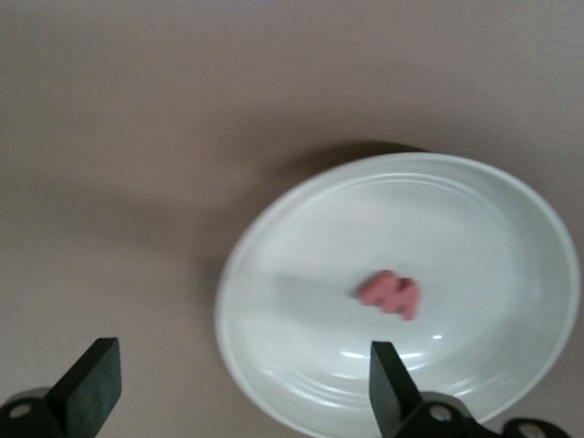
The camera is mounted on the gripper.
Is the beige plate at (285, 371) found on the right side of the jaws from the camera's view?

Yes.

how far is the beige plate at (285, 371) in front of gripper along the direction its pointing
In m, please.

Approximately 0.103m.

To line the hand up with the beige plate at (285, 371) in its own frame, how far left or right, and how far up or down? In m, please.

0.018m right / 0.066m down.

